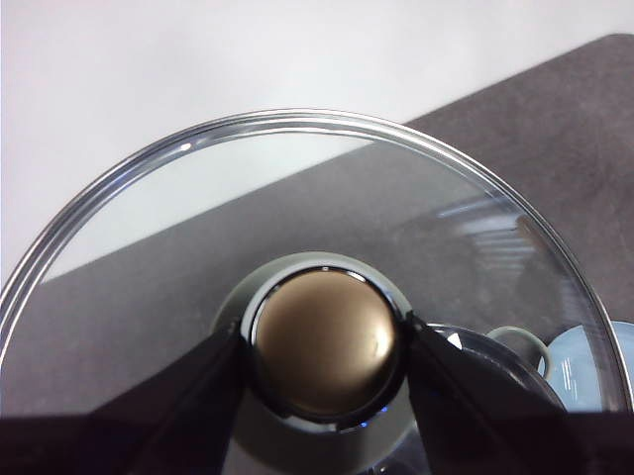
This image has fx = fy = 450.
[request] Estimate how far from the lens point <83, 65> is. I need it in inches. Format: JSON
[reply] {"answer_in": 22.8}
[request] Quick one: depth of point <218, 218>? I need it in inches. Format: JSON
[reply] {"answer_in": 30.4}
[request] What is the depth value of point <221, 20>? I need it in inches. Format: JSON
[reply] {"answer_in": 23.9}
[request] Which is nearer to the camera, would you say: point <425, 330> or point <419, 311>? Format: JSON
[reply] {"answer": "point <425, 330>"}
